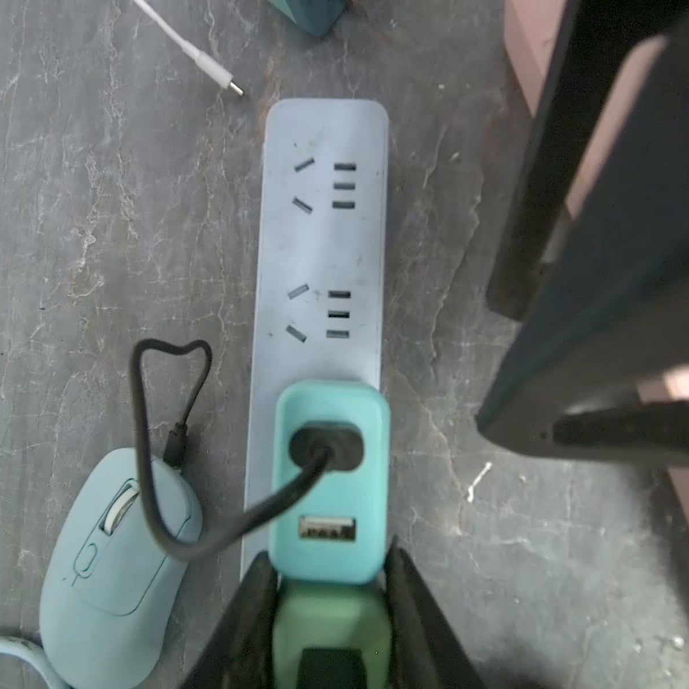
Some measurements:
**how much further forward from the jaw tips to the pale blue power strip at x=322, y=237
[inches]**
2.6

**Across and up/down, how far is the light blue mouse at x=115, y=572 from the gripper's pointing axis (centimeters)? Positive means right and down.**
[-8.7, 5.9]

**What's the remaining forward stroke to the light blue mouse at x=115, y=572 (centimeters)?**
3.9

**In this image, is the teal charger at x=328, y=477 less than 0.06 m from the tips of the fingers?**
yes

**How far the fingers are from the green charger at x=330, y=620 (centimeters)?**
2.6

